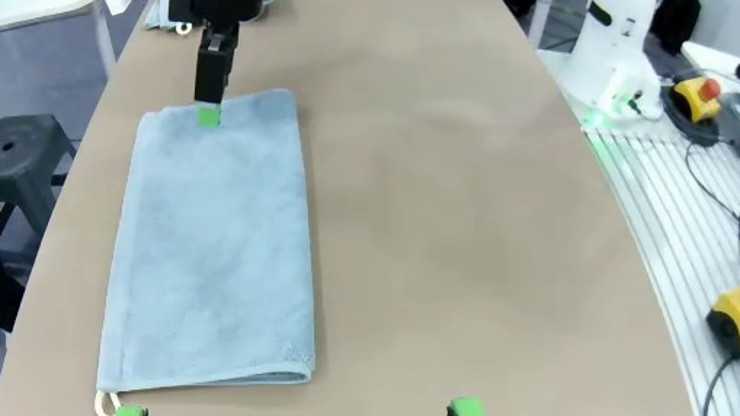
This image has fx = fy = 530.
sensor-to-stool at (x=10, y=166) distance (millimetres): 1231
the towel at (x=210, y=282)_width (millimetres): 178
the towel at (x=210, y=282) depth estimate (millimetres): 445
